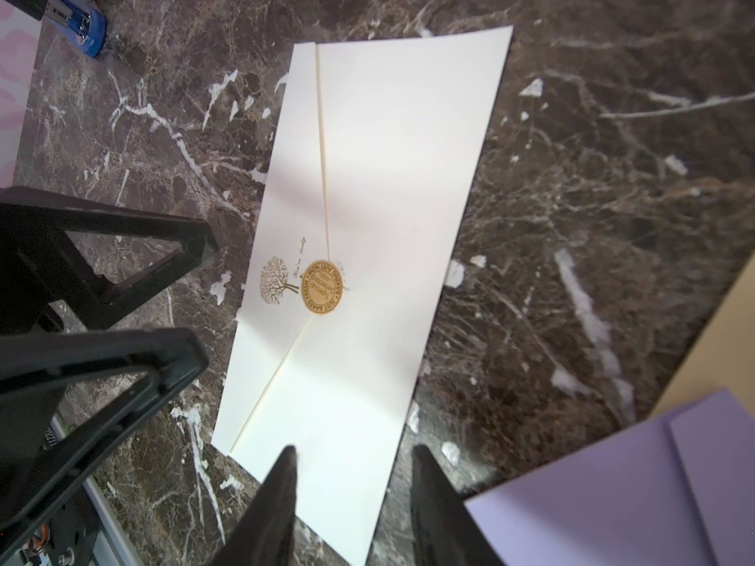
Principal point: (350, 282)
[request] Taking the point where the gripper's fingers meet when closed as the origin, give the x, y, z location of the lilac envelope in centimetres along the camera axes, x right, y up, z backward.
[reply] (9.5, -0.5, 0.4)
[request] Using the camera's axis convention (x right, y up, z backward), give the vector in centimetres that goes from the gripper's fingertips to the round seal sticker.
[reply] (-1.5, 5.3, -6.5)
